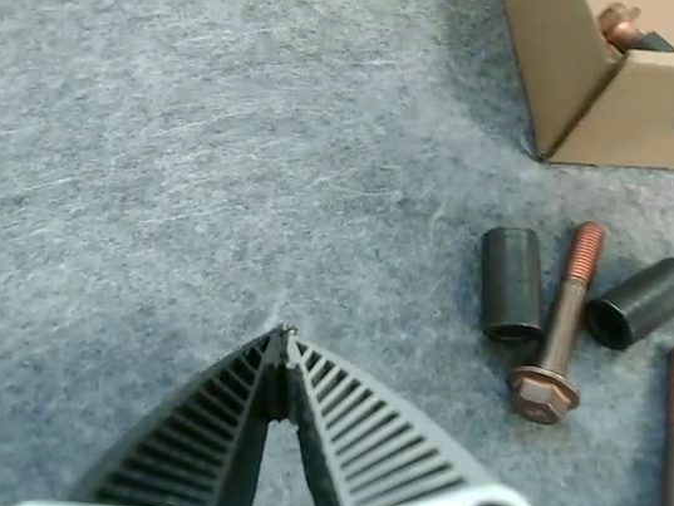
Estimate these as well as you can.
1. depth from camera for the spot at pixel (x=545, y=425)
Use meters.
0.169 meters
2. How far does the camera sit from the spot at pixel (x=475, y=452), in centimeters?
16.3 centimeters
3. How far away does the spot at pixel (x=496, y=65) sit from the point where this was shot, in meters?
0.235 meters
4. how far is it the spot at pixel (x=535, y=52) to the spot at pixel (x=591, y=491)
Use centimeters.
15.6 centimeters
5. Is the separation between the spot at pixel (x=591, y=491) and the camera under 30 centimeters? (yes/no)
yes
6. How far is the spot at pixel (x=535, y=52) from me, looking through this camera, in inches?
8.7 inches
